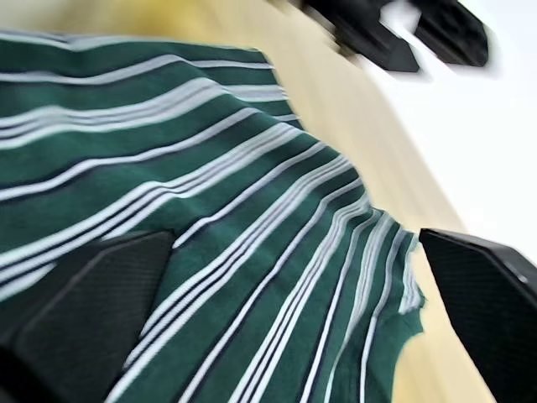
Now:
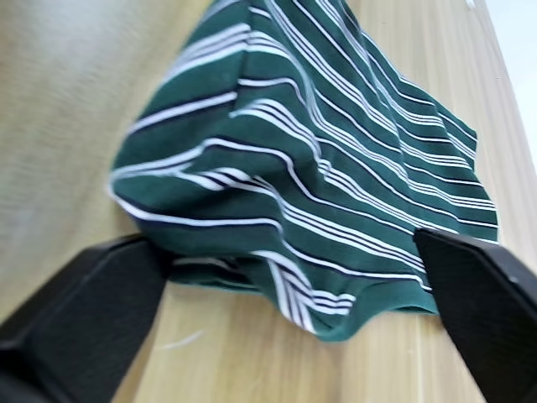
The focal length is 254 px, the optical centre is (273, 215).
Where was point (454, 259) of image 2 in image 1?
on the gripper
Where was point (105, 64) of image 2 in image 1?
out of view
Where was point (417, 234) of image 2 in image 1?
on the gripper
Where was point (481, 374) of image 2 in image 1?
on the gripper
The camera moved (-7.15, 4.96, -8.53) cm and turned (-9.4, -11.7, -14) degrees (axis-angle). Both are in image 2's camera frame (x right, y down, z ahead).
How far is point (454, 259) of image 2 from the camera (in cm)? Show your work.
In image 1: it moves with the camera, so can't triangulate
Depth by eye ≈ 7.2 cm
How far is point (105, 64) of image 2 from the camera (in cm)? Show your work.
In image 1: out of view, so can't triangulate
Depth by eye ≈ 10.4 cm
